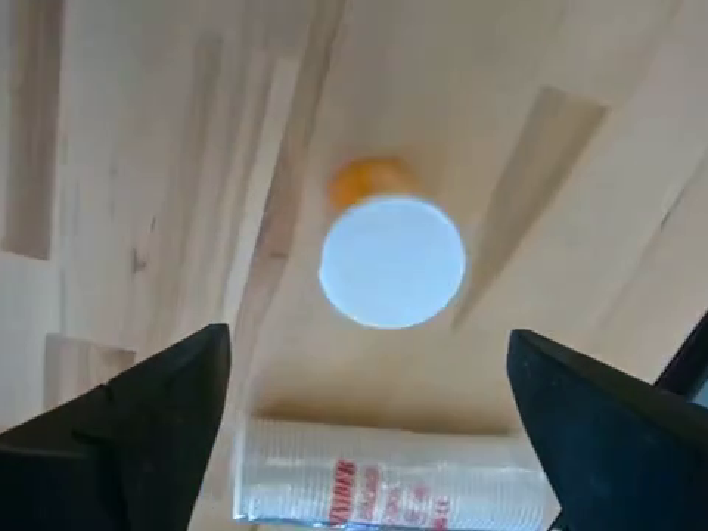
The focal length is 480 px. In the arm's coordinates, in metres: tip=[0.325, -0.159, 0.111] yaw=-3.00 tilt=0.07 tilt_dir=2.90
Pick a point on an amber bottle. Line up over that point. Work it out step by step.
Amber bottle: pixel (391, 258)
Spot straight below the gripper: (356, 277)
Error right in the image ~ 0.010 m
Error up in the image ~ 0.007 m
Image right, in the arm's axes = (cos(yaw), sin(yaw)) = (cos(-3.00), sin(-3.00)) = (-0.990, -0.141)
Image up, in the arm's axes = (-sin(yaw), cos(yaw)) = (0.141, -0.990)
Move = error right * image right + error up * image up = 0.010 * (-0.990, -0.141) + 0.007 * (0.141, -0.990) = (-0.009, -0.008) m
Goal = tip + move = (0.325, -0.159) + (-0.009, -0.008) = (0.316, -0.167) m
Length of the move = sqrt((-0.009)**2 + (-0.008)**2) = 0.012 m
Lined up to begin with (within 0.02 m)? 0.012 < 0.02, so yes
